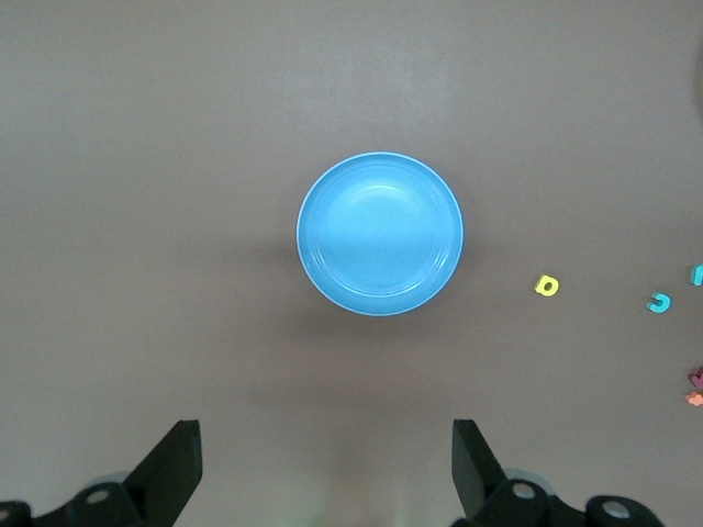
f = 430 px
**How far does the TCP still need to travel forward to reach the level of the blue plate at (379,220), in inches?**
14.3 inches

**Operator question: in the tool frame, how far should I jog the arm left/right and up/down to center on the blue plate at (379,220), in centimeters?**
right 4.0 centimeters; up 8.9 centimeters

